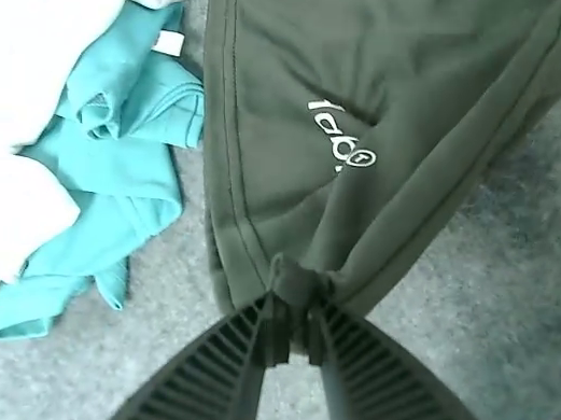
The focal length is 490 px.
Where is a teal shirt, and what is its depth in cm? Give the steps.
Location: (117, 173)
Edges: (71, 297), (147, 6)
Span in the image = sqrt((147 - 71)**2 + (297 - 6)**2) = 301 px
Real span ~ 17.0 cm
Distance from the camera = focal length * real span / span in the image = 490 * 17.0 / 301 = 27.7 cm
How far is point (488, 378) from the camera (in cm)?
21.8
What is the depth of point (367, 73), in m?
0.23
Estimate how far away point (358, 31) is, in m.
0.24
